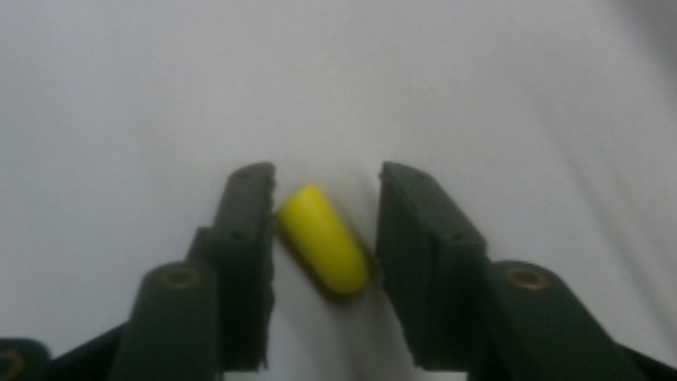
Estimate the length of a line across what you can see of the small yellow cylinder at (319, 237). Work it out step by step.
Actual size ~ 2.8 cm
Opposite edges: (290, 198), (359, 293)
Apparent size = sqrt((359 - 290)**2 + (293 - 198)**2) = 117 px
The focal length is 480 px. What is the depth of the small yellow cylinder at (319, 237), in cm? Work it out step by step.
Depth = focal length * actual size / apparent size = 480 * 2.8 / 117 = 11.5 cm
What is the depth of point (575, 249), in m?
0.114
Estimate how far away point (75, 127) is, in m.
0.124
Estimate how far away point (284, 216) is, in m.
0.107
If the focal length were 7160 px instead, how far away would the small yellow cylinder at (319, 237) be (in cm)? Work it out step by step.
Depth = focal length * actual size / apparent size = 7160 * 2.8 / 117 = 171.4 cm
